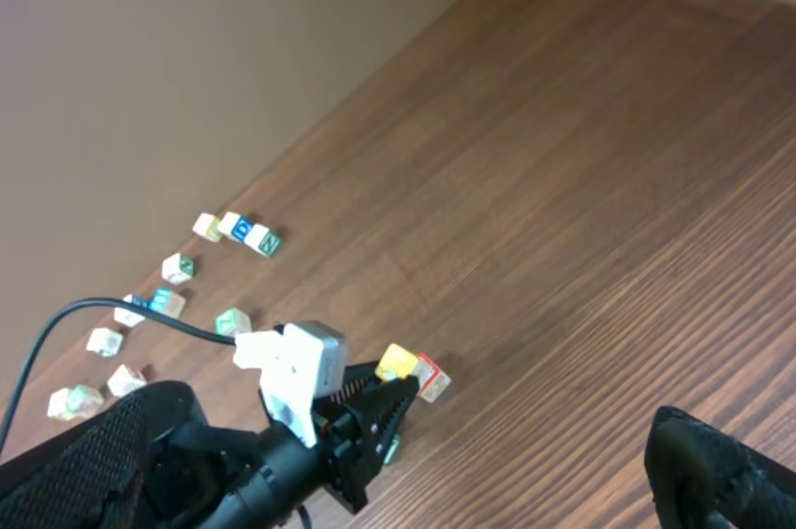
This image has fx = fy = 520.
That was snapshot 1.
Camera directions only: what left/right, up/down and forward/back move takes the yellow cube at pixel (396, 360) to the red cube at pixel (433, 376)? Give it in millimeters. right 34 millimeters, down 25 millimeters and forward 45 millimeters
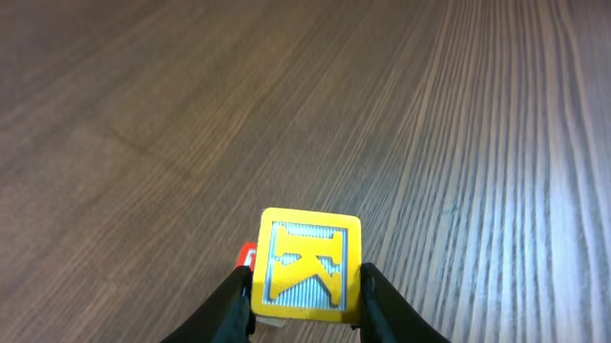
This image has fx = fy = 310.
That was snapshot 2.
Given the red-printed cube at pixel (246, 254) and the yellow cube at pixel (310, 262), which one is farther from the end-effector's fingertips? the red-printed cube
